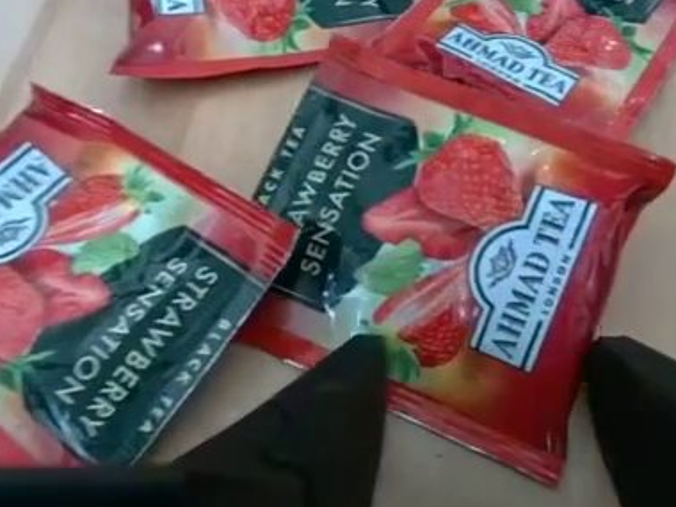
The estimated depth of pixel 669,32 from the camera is 10.5 centimeters.
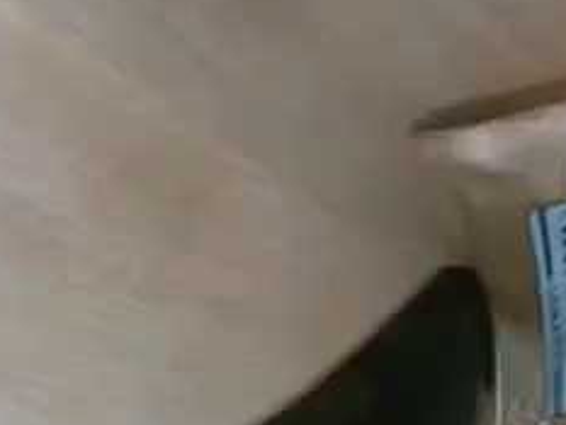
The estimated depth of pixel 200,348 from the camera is 9.6 centimeters.
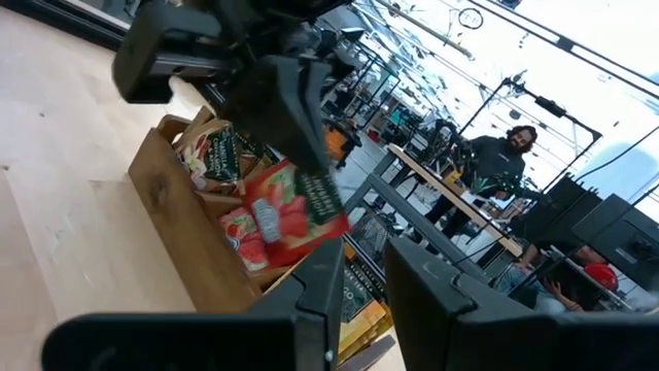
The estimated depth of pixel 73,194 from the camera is 23.3 centimeters.
